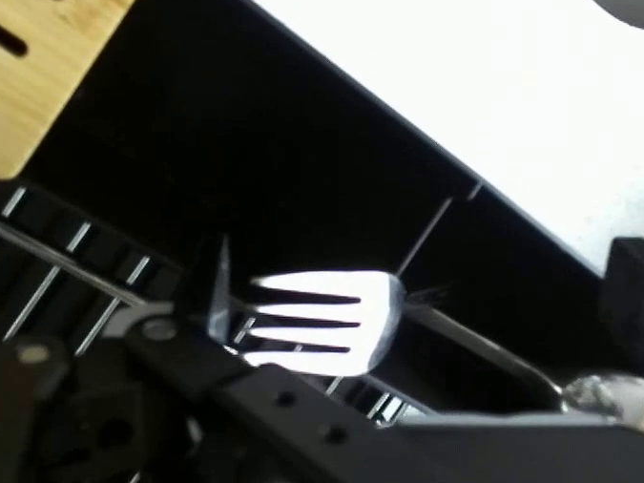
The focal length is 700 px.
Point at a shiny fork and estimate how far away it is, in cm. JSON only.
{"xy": [330, 307], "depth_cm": 17.5}
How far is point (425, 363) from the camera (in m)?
0.192
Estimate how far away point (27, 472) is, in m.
0.084
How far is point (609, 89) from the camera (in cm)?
41.3
